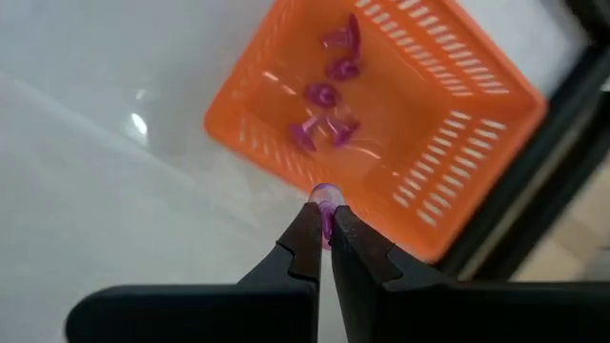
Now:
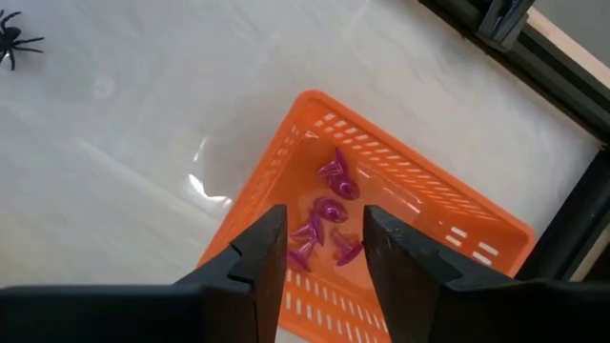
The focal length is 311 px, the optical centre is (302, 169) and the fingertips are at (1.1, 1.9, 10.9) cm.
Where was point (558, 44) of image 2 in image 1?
out of view
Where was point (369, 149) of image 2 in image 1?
[396, 14]
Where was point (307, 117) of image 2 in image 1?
out of view
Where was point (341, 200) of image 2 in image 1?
[338, 84]
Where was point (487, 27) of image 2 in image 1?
out of view
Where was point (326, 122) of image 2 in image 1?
out of view
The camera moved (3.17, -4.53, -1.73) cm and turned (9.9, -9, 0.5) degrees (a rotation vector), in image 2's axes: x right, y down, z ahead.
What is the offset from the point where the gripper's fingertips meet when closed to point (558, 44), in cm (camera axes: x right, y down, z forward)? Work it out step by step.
Match in image 1: out of view, so can't triangulate
Depth by eye ~ 20.1 cm
Right of the camera ~ 16.7 cm
Down from the camera ~ -8.2 cm
Offset = (right, down, depth) - fingertips = (16.7, -8.2, 20.1) - (1.1, 1.9, 10.9) = (15.6, -10.1, 9.2) cm
If I closed now, would that point be between the fingertips? no
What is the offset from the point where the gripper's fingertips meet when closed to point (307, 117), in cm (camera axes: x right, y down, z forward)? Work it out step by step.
Match in image 1: out of view, so can't triangulate
Depth by eye ~ 17.4 cm
Right of the camera = (x - centre x) * depth / focal length = (307 - 302) * 17.4 / 311 = 0.3 cm
Down from the camera = (y - centre y) * depth / focal length = (117 - 169) * 17.4 / 311 = -2.9 cm
Offset = (right, down, depth) - fingertips = (0.3, -2.9, 17.4) - (1.1, 1.9, 10.9) = (-0.8, -4.8, 6.5) cm
If I closed now, would that point be between the fingertips? no
